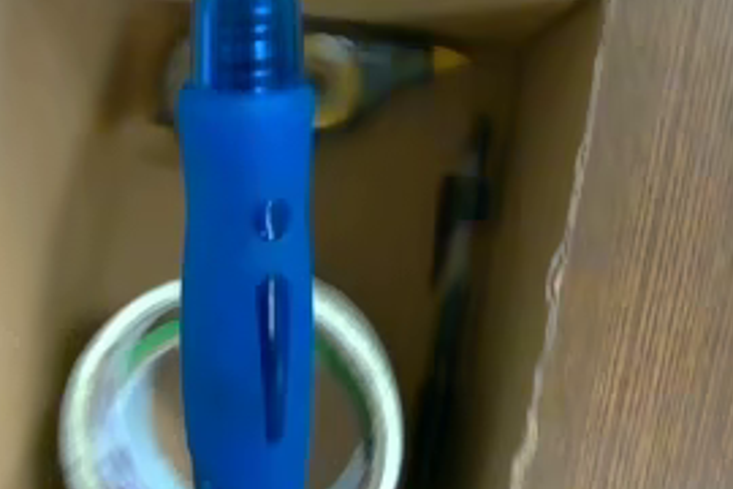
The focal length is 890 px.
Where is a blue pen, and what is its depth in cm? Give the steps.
Location: (245, 112)
Edges: (183, 305), (310, 305)
Size in the image = 310 − 183 = 127 px
Real size ≈ 1.2 cm
Distance = focal length × real size ÷ size in the image = 890 × 1.2 ÷ 127 = 8.4 cm
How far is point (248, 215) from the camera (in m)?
0.08
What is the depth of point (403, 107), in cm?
29.0
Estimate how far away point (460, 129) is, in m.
0.29
